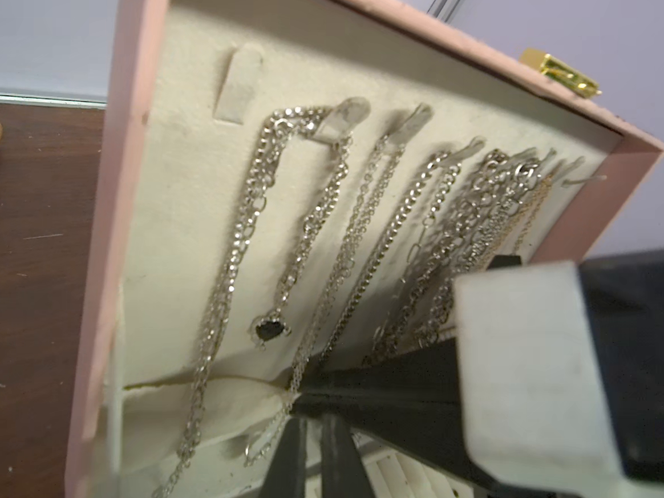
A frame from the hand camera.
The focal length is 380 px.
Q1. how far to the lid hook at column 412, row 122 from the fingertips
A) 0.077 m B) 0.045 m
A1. A

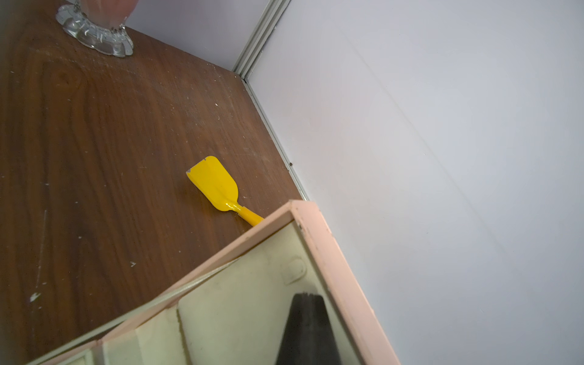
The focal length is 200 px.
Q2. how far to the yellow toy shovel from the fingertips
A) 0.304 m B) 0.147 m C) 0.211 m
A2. A

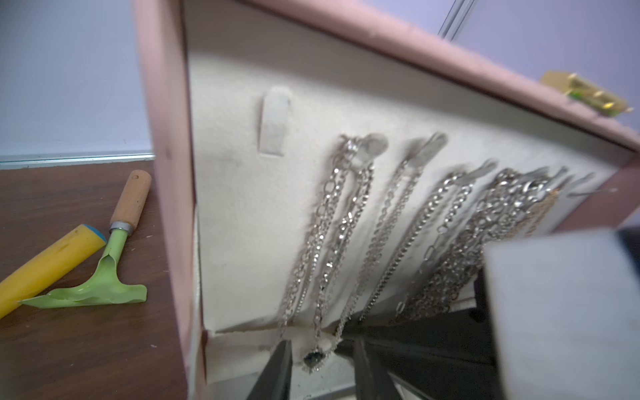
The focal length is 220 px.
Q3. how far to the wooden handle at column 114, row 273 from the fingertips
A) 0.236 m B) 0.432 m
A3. A

